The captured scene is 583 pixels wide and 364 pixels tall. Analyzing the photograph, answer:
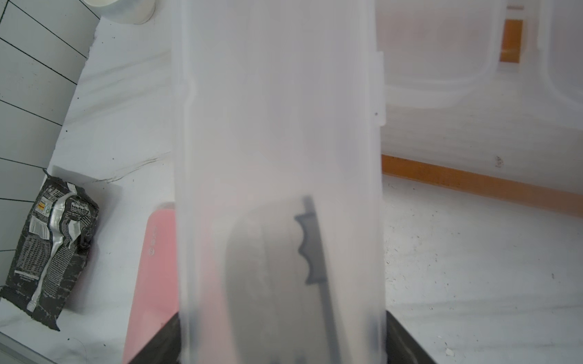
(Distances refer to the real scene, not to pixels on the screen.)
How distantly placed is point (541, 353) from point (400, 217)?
17.7 cm

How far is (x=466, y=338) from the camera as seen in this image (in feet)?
0.806

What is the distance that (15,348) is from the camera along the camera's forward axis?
331 mm

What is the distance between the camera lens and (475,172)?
27.4 cm

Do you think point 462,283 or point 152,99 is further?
point 152,99

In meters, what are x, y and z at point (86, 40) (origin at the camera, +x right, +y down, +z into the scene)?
(-0.401, -0.258, 0.448)

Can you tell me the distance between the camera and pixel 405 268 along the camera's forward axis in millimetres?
269

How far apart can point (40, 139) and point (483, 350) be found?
717mm

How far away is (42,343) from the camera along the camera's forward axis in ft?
1.063

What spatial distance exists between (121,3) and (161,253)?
36.4cm

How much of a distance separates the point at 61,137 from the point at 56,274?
0.757ft

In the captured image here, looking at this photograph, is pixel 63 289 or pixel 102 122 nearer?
pixel 63 289

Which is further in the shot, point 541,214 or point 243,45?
point 541,214

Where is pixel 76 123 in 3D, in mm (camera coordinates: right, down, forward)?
(-384, -97, 403)

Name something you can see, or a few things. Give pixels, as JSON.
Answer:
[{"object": "frosted clear case", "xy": [280, 128]}]

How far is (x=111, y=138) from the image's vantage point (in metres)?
0.382

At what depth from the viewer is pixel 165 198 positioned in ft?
1.113

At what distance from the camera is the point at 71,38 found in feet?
1.400
